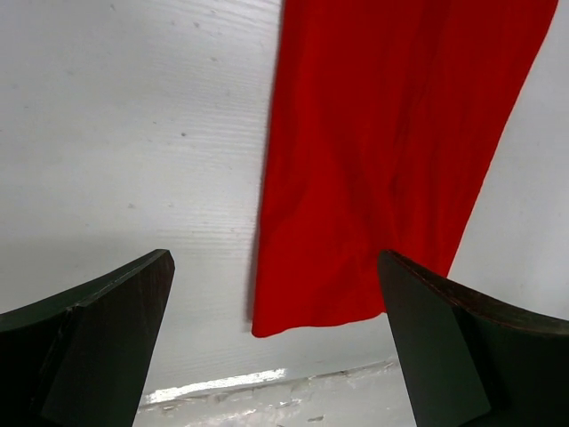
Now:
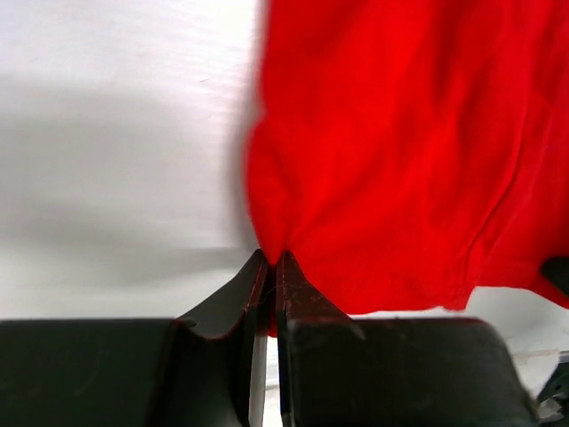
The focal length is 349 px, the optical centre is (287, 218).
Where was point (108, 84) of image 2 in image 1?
[186, 236]
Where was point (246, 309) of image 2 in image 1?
on the gripper
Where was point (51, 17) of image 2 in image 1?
[165, 215]
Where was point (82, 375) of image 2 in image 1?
on the gripper
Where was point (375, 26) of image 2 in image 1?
[306, 197]
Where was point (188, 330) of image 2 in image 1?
on the gripper
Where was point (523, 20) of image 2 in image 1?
[378, 182]
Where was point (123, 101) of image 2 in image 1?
[191, 243]
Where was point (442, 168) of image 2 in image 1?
[349, 253]
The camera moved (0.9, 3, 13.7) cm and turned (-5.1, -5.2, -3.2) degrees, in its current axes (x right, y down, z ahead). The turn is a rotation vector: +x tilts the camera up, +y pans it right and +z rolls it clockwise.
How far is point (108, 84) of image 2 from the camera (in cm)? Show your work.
Match in image 1: (186, 236)
Lens distortion: small
Without the rotation = (186, 236) rotated by (5.1, 5.2, 3.2) degrees = (220, 200)
Shift in y = 200 − 84 = 116 px
Pixels from centre = 200 − 218 = -18 px
Depth = (focal length × move down − pixels from centre × move ahead) ÷ shift = (349 × 3 − (-18) × 13.7) ÷ 116 = (1047 − (-246.6)) ÷ 116 = 1293.6 ÷ 116 = 11.2 cm
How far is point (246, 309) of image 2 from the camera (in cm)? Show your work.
Match in image 1: it moves with the camera, so can't triangulate
Depth ≈ 8.4 cm
